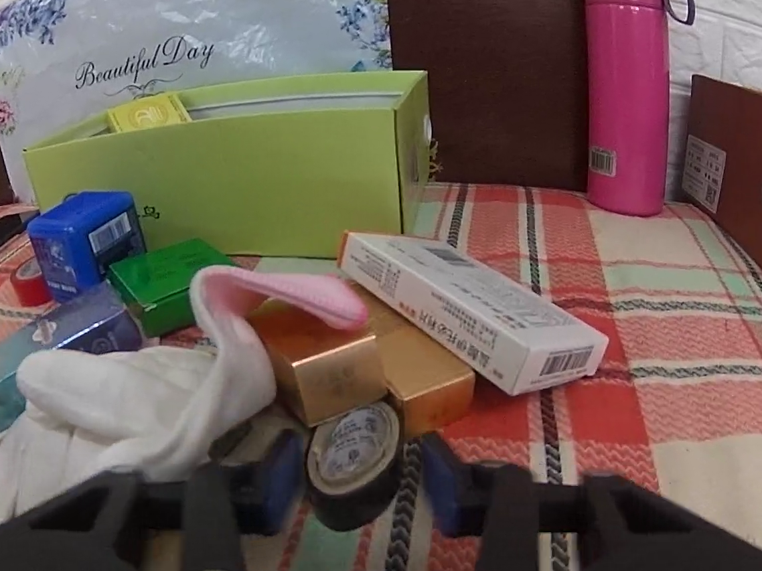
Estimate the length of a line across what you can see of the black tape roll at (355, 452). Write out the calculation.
Actual size ~ 3.9 cm
Opposite edges: (353, 410), (353, 529)
Size in the image = 529 - 410 = 119 px
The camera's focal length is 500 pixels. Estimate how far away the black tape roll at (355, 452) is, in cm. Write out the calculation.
Depth = focal length * actual size / size in the image = 500 * 3.9 / 119 = 16.4 cm
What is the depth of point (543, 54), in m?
0.336
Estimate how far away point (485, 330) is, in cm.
17.2
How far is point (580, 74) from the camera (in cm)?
33.7
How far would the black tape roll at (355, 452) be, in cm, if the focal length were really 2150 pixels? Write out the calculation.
Depth = focal length * actual size / size in the image = 2150 * 3.9 / 119 = 70.5 cm
